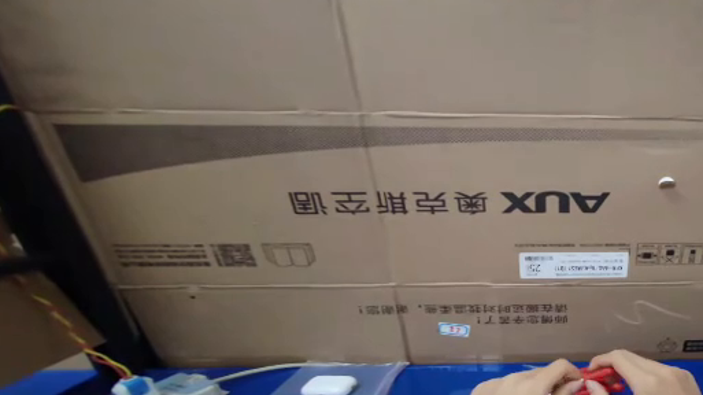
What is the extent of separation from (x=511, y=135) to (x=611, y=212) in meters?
0.168

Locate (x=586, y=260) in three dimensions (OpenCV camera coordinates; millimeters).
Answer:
(276, 90, 509)

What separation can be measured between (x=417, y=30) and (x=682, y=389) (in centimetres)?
54.1

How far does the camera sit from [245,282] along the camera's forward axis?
2.317 feet

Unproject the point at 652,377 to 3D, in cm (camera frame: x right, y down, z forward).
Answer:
(23.8, 19.9, 29.3)

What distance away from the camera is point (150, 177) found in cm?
70.5

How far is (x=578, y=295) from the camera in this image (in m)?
0.526

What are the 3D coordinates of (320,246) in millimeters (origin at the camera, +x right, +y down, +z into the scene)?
(-40, 83, 644)

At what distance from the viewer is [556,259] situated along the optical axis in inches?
20.61

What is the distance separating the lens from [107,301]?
2.604 ft

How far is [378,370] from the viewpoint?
62.4 cm

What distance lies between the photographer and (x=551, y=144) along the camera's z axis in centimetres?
50.5

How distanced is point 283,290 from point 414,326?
0.184 meters

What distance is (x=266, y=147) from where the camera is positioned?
0.637 m

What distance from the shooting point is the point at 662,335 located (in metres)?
0.490
